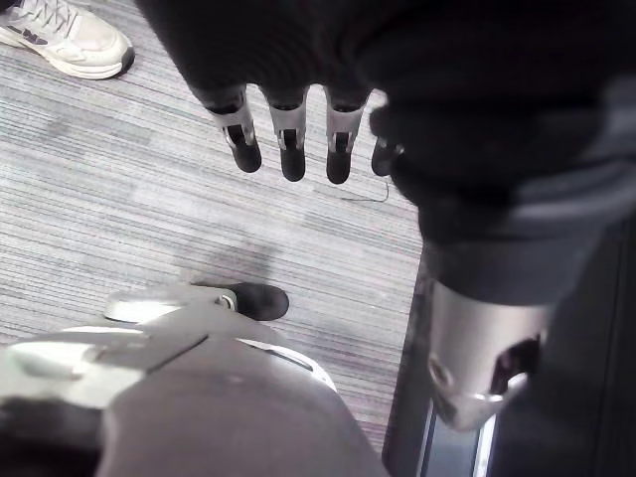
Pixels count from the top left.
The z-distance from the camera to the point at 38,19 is 0.488 m.
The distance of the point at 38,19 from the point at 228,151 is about 0.364 m.
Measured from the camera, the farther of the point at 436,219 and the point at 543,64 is the point at 436,219.
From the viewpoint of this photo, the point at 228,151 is 0.568 m away.
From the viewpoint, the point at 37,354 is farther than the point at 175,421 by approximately 0.032 m.
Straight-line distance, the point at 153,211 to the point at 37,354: 0.471 m.
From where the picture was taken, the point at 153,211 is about 0.535 m away.
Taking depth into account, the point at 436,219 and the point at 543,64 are 0.032 m apart.
